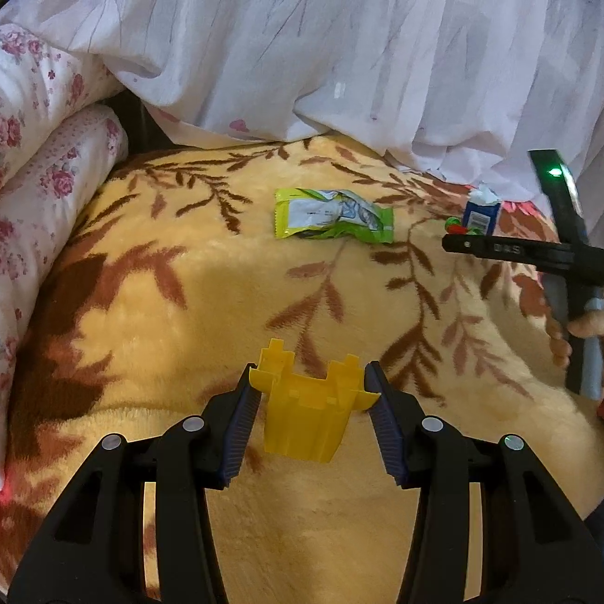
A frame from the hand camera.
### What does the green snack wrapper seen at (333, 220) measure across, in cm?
5.0 centimeters wide.

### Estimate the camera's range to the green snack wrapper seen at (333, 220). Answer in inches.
The green snack wrapper seen at (333, 220) sits about 10.9 inches away.

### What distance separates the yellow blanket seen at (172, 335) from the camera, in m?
Around 0.202 meters.

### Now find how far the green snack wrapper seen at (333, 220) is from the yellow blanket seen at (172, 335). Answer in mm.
Best guess: 184 millimeters.

